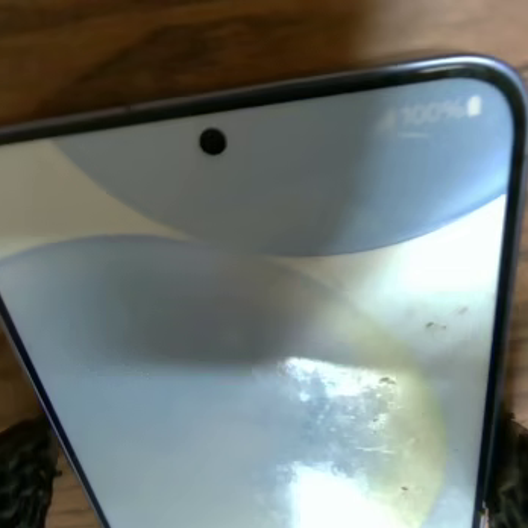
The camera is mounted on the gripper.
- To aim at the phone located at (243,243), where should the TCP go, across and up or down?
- Left by 0.000 m, then up by 0.045 m.
